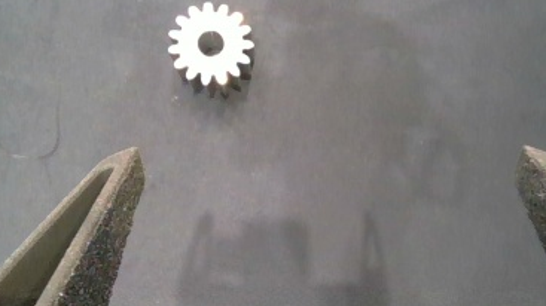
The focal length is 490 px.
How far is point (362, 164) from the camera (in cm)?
31.8
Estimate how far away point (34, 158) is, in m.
0.306
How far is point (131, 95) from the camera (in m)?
0.312
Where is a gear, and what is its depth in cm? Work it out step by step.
Location: (210, 51)
Opposite edges: (172, 45), (252, 53)
Apparent span = √((252 − 172)² + (53 − 45)²) = 80 px
Physical span ≈ 4.8 cm
Depth = focal length × physical span ÷ apparent span = 490 × 4.8 ÷ 80 = 29.4 cm
